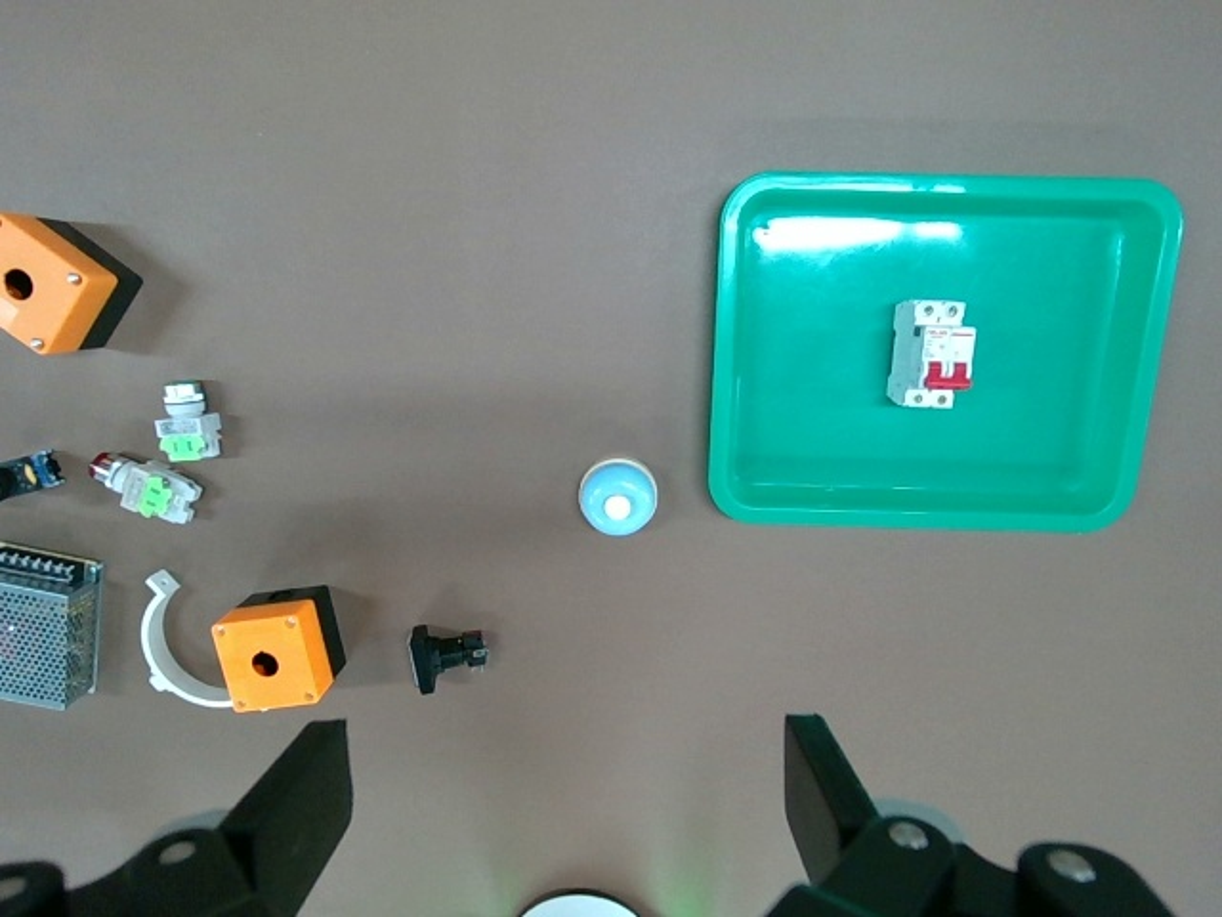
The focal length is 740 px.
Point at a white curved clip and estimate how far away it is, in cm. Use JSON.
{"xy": [167, 677], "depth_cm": 64.0}
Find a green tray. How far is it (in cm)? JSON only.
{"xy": [1058, 266], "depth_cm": 56.3}
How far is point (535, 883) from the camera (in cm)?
70.3
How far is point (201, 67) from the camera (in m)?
0.550
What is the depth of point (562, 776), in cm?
67.6
